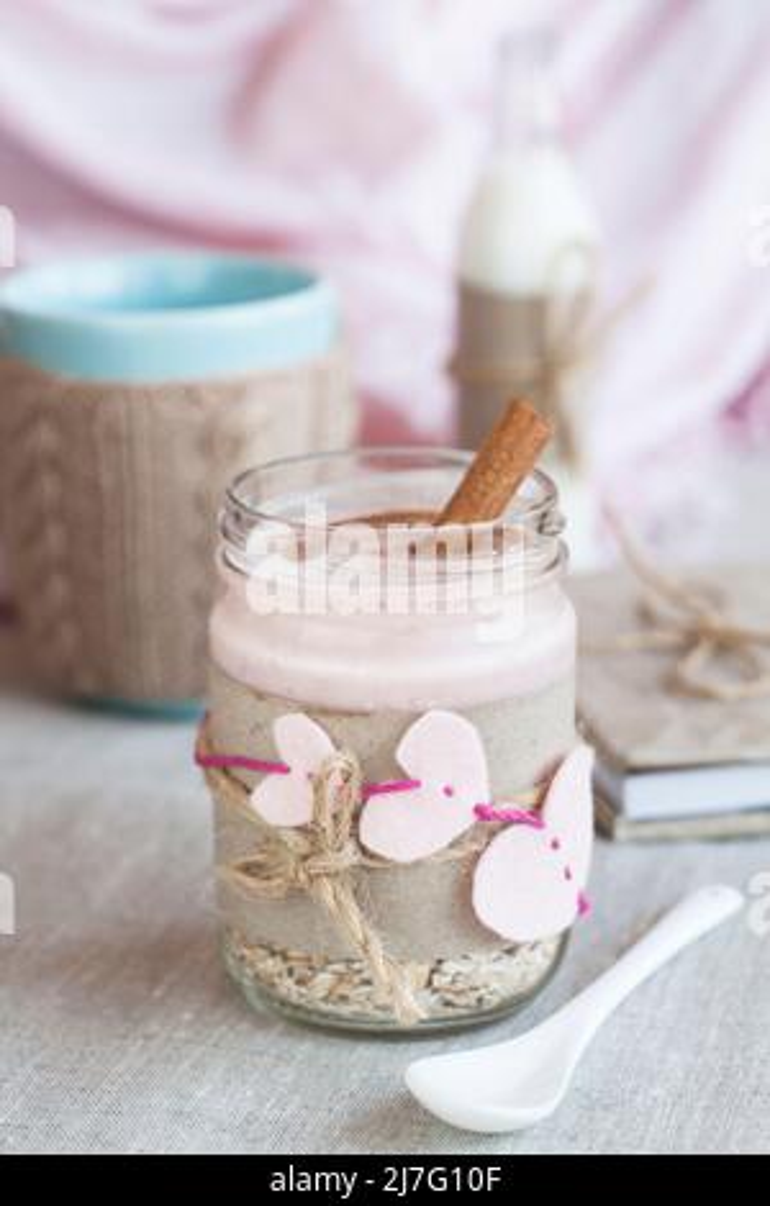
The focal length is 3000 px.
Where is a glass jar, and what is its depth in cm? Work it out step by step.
Position in the image: (363, 732)
Edges: (368, 1025), (393, 450)
Span in pixels = √((393 − 368)² + (1025 − 450)²) = 576 px
Real span ≈ 11.6 cm
Depth = focal length × real span ÷ span in pixels = 3000 × 11.6 ÷ 576 = 60.4 cm
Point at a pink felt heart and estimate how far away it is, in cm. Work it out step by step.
Position in the image: (540, 863)
Edges: (504, 937), (591, 753)
Span in pixels = √((591 − 504)² + (937 − 753)²) = 204 px
Real span ≈ 4.1 cm
Depth = focal length × real span ÷ span in pixels = 3000 × 4.1 ÷ 204 = 60.3 cm
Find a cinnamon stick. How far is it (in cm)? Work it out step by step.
Position in the image: (499, 468)
Edges: (447, 524), (537, 414)
Span in pixels = √((537 − 447)² + (524 − 414)²) = 142 px
Real span ≈ 2.9 cm
Depth = focal length × real span ÷ span in pixels = 3000 × 2.9 ÷ 142 = 61.3 cm
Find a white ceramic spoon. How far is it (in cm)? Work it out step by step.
Position in the image: (560, 1037)
Edges: (442, 1120), (740, 894)
Span in pixels = √((740 − 442)² + (1120 − 894)²) = 374 px
Real span ≈ 7.4 cm
Depth = focal length × real span ÷ span in pixels = 3000 × 7.4 ÷ 374 = 59.4 cm
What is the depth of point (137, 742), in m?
0.790
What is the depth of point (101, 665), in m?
0.807
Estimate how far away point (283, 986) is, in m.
0.618
